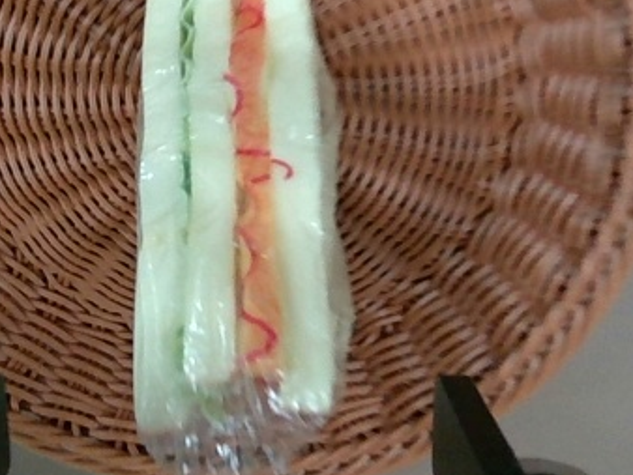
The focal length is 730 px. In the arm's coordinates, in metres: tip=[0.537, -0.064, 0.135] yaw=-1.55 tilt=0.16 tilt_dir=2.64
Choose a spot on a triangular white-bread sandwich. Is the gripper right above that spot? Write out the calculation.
Triangular white-bread sandwich: at (238, 201)
Where the gripper would land: (230, 370)
Error right in the image ≈ 0.000 m
Error up in the image ≈ 0.033 m
Image right, in the arm's axes = (cos(yaw), sin(yaw)) = (cos(-1.55), sin(-1.55)) = (0.021, -1.000)
Image up, in the arm's axes = (-sin(yaw), cos(yaw)) = (1.000, 0.021)
Move = error right × image right + error up × image up = 0.000 × (0.021, -1.000) + 0.033 × (1.000, 0.021) = (0.033, 0.001) m
Goal = tip + move = (0.537, -0.064) + (0.033, 0.001) = (0.570, -0.063) m
Distance to move = √(0.033² + 0.001²) = 0.033 m
Lined up (within 0.02 m)? 0.033 ≥ 0.02, so no
